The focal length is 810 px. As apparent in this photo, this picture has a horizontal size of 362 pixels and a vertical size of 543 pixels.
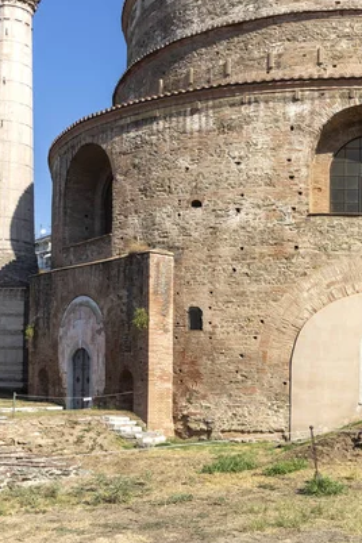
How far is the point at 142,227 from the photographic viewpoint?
754 inches

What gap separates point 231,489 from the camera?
40.6 feet

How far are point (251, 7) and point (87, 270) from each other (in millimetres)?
8028

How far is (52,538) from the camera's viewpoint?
32.0 ft

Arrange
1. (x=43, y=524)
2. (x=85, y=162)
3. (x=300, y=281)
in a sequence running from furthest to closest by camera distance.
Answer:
(x=85, y=162) > (x=300, y=281) > (x=43, y=524)

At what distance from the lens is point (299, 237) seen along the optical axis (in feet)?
57.4

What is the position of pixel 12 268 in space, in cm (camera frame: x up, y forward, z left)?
(12, 2727, 561)

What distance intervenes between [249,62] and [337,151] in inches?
144

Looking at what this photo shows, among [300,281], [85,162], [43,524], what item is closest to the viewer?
[43,524]

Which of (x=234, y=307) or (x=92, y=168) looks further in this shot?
(x=92, y=168)

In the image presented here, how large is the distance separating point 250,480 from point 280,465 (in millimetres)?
823

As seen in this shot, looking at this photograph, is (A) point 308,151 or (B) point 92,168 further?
(B) point 92,168

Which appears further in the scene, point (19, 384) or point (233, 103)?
point (19, 384)

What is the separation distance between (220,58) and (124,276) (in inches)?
251

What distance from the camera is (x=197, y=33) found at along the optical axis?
21.2 m

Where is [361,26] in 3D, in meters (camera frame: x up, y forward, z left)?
(6.03, 19.50, -4.43)

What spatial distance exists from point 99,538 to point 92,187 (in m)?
14.8

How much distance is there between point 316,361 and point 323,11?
873cm

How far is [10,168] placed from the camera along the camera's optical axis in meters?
27.9

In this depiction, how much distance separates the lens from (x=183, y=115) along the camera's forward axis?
18.8m

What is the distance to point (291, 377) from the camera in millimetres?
17206

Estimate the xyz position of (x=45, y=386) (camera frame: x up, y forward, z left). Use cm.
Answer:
(-316, 2260, 372)

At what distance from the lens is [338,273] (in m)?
17.3
